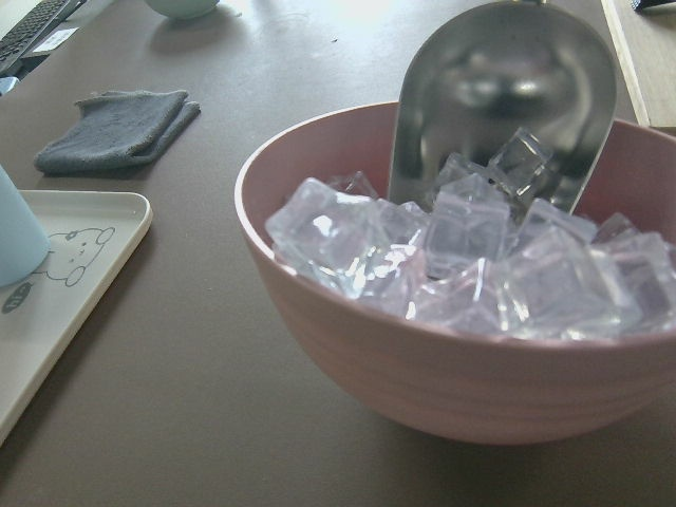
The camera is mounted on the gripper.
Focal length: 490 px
Along the camera's viewing axis, the surface at [73, 257] is 14.9 inches out.
Along the camera's viewing axis, the surface at [82, 373] is 12.0 inches out.
Along the camera's viewing axis, the surface at [125, 212] is 15.9 inches out.
Along the camera's viewing axis, the surface at [251, 132] is 17.8 inches out.
Along the camera's viewing axis, the surface at [314, 378] is 10.6 inches out.
Along the camera's viewing axis, the surface at [14, 100] is 24.5 inches out.
